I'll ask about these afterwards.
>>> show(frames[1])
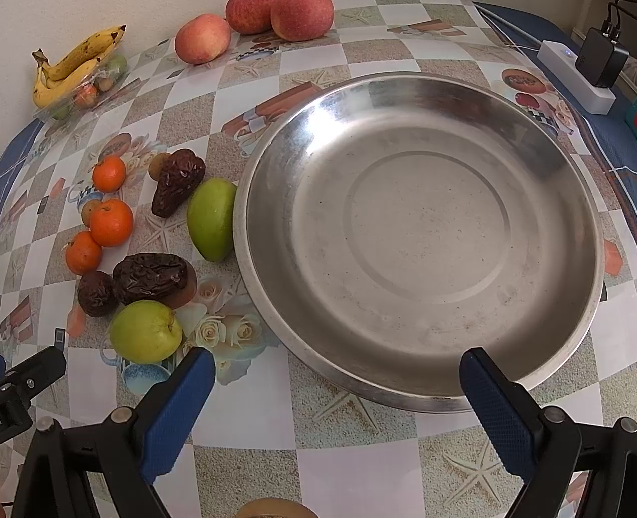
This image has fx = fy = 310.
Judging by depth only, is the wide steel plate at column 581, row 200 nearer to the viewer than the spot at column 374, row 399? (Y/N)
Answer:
N
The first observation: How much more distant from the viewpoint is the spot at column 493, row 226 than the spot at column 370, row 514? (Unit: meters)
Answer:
~0.057 m
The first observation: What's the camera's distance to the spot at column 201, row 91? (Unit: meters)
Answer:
~0.274 m
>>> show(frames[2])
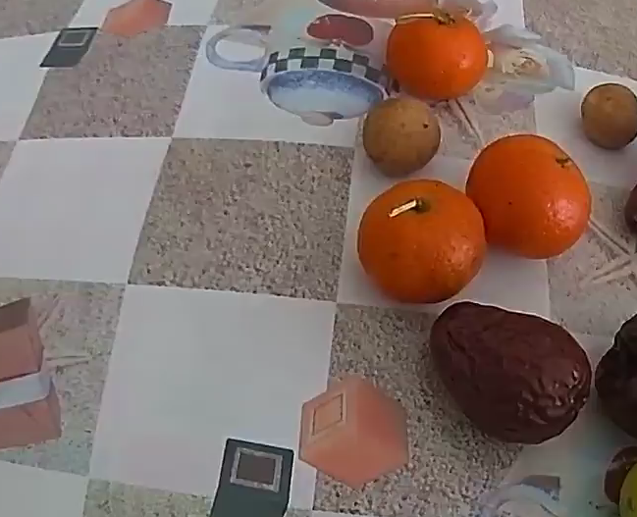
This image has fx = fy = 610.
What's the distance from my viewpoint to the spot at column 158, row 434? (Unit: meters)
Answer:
~0.162 m
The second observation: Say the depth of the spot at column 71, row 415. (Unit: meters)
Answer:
~0.166 m
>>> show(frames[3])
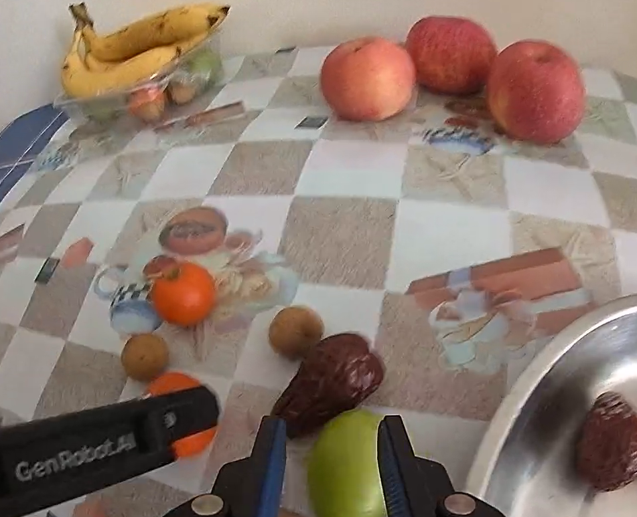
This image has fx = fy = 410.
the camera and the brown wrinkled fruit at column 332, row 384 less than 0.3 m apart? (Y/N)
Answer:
Y
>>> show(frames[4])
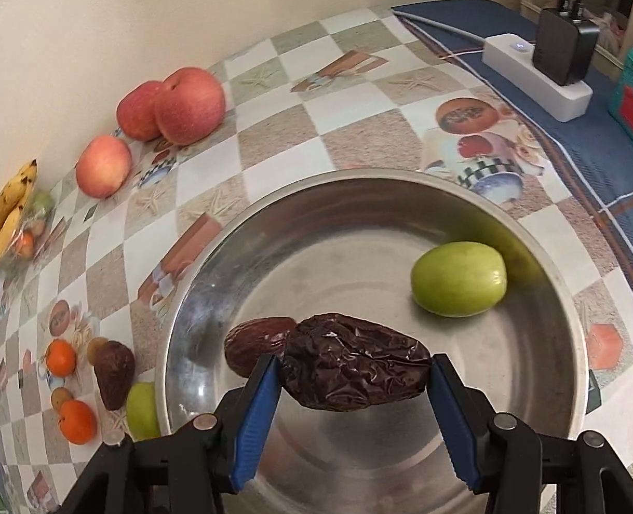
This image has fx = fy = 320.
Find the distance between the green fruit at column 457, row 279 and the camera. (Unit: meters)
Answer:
~0.140 m
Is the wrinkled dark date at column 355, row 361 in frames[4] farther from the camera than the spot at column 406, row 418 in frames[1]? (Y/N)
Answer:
N
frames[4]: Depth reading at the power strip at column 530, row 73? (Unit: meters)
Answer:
~0.201 m
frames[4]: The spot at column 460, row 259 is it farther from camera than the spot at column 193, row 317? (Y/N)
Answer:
N
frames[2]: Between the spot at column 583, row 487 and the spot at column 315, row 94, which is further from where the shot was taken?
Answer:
the spot at column 315, row 94
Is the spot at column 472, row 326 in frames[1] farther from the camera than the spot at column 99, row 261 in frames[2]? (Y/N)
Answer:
N
